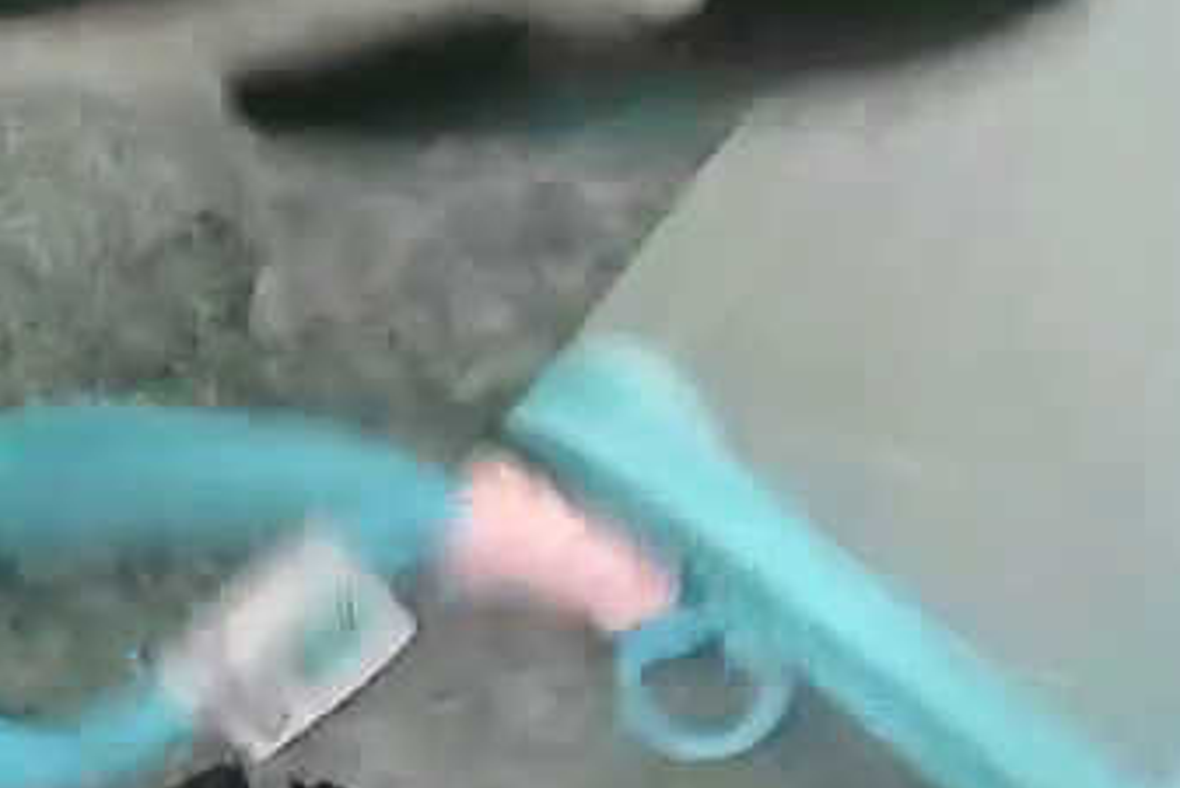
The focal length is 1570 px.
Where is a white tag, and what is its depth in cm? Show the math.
Location: (302, 628)
Edge pixels: (209, 723), (363, 569)
Span in pixels = √((363 - 209)² + (723 - 569)²) = 218 px
Actual span ≈ 3.0 cm
Distance = focal length × actual span / span in pixels = 1570 × 3.0 / 218 = 21.6 cm
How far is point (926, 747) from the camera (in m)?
0.227
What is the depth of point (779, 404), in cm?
22.5
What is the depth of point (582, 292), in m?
0.222
